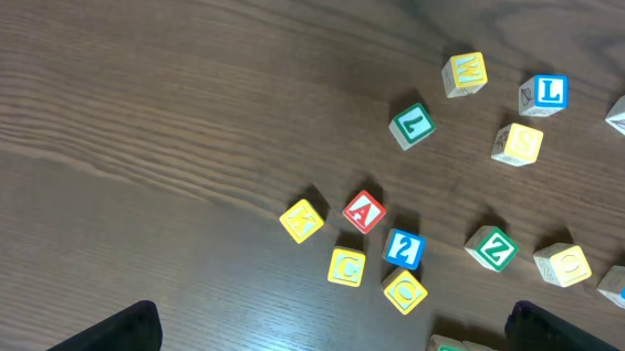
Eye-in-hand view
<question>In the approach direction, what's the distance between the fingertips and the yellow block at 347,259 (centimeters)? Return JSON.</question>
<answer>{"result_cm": 19.5}</answer>
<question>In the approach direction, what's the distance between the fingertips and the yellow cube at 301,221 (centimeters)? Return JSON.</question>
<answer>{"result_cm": 21.2}</answer>
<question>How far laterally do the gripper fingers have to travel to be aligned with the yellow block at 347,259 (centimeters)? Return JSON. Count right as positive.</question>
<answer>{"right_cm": 1.6}</answer>
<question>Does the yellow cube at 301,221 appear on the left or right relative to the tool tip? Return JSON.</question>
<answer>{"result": "left"}</answer>
